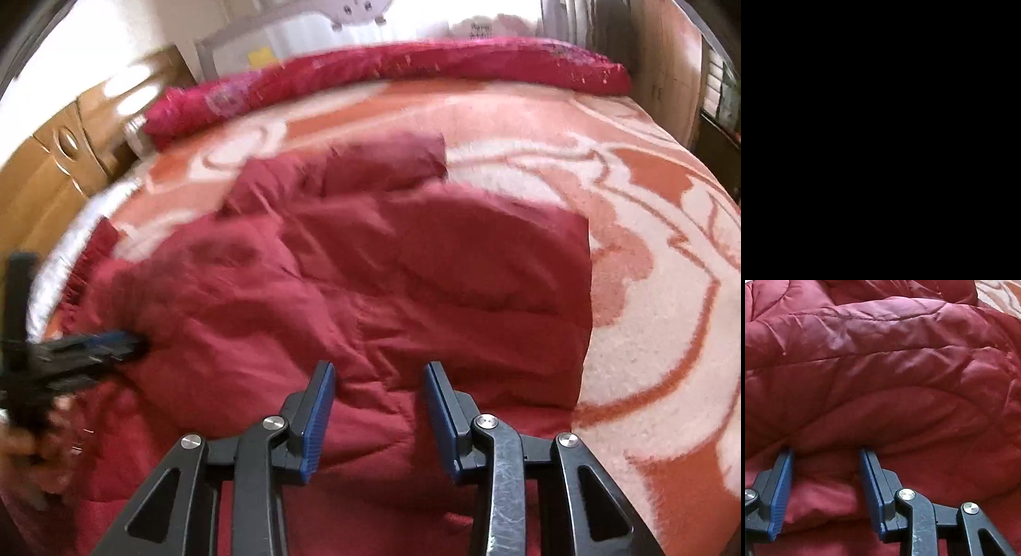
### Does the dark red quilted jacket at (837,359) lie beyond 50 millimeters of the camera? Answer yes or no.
yes

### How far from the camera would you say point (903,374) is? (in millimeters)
107

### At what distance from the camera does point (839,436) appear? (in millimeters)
103

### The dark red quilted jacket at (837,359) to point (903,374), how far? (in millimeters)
33

